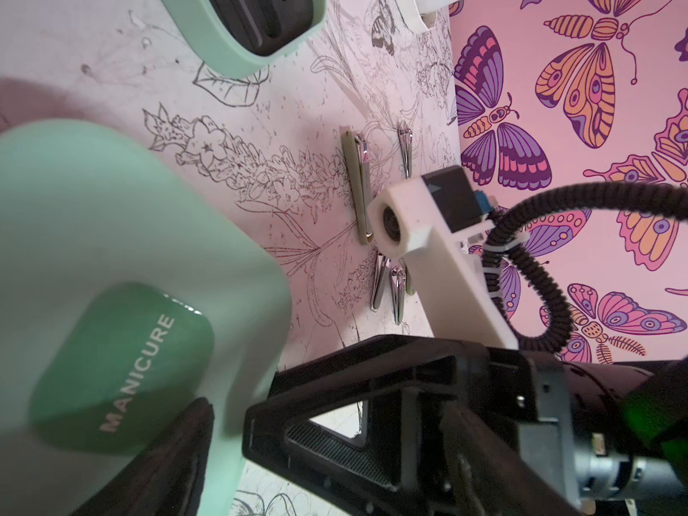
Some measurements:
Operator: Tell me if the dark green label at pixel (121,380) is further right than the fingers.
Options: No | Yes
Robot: No
